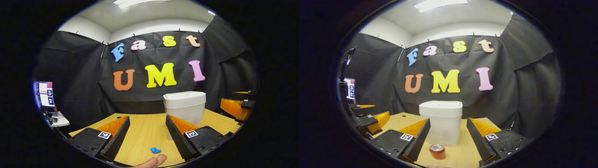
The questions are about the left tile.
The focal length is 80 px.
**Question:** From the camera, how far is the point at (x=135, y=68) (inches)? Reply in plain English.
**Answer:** In camera coordinates, the point at (x=135, y=68) has a depth of 32.0 in.

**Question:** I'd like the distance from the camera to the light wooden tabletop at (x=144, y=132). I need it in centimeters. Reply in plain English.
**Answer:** The distance from the camera to the light wooden tabletop at (x=144, y=132) is 36.2 cm.

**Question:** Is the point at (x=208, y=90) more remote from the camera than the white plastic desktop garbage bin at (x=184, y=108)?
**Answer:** Yes

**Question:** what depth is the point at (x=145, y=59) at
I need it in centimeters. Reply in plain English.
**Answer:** The depth of the point at (x=145, y=59) is 80.5 cm.

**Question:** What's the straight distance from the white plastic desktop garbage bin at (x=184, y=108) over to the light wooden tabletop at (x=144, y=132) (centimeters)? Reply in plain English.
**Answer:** The segment joining the white plastic desktop garbage bin at (x=184, y=108) and the light wooden tabletop at (x=144, y=132) has a length of 30.3 cm.

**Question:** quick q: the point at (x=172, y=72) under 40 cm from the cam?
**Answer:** No

